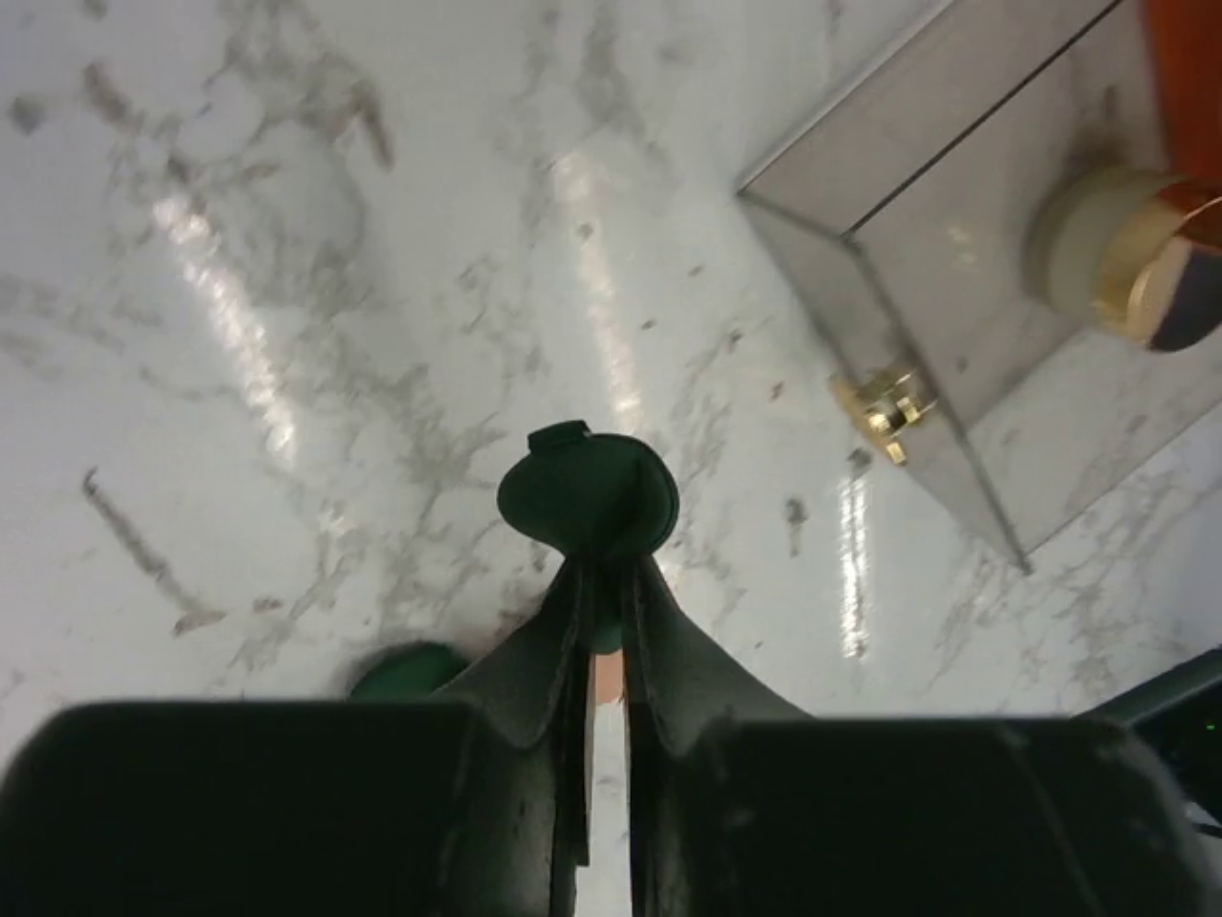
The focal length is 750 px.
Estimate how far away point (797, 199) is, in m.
0.241
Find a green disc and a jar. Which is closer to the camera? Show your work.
Green disc: pixel (589, 495), depth: about 13.1 cm
Jar: pixel (1117, 256), depth: about 24.5 cm
Comparison: 13.1 < 24.5
Closer: green disc
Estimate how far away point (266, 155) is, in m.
0.187
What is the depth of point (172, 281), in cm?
19.4
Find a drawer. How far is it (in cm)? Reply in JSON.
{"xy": [898, 230], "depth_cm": 26.0}
